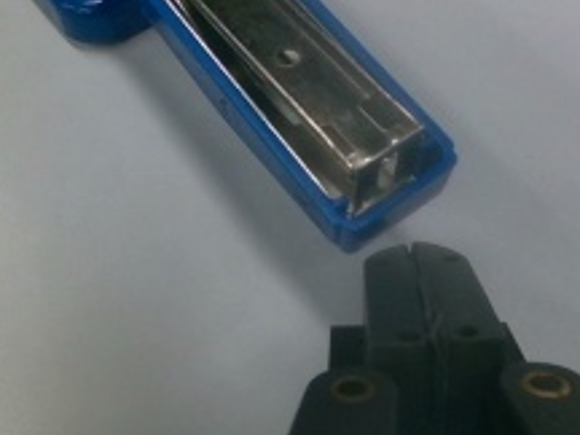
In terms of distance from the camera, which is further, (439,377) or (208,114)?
(208,114)

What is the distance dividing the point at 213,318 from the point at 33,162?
5.4 cm

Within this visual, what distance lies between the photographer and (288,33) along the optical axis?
10.0 cm

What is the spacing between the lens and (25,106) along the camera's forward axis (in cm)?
14.1

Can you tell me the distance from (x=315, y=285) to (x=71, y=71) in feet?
0.252

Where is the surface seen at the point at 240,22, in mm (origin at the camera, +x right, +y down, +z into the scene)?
(-8, -33, 102)

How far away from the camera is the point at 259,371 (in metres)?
0.114

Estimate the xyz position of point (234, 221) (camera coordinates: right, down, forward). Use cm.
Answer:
(-1.1, 0.1, 12.7)

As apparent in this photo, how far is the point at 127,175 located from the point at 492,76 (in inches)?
3.44

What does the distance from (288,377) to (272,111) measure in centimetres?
5.1

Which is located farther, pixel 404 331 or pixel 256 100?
pixel 256 100

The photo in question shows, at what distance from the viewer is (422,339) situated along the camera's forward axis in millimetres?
75

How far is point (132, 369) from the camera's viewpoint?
0.379 ft

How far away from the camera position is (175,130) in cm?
13.6

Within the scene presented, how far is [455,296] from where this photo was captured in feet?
0.269

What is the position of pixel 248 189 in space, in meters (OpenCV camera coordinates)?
(-0.009, -0.006, 0.129)

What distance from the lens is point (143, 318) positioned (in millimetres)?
119

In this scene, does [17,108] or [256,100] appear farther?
[17,108]

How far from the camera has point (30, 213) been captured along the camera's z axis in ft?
0.426

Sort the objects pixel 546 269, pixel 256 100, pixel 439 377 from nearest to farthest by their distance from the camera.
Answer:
pixel 439 377, pixel 256 100, pixel 546 269

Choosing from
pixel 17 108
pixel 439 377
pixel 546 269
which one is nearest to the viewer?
pixel 439 377

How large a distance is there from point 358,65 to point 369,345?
0.047m

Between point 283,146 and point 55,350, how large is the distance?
0.063m
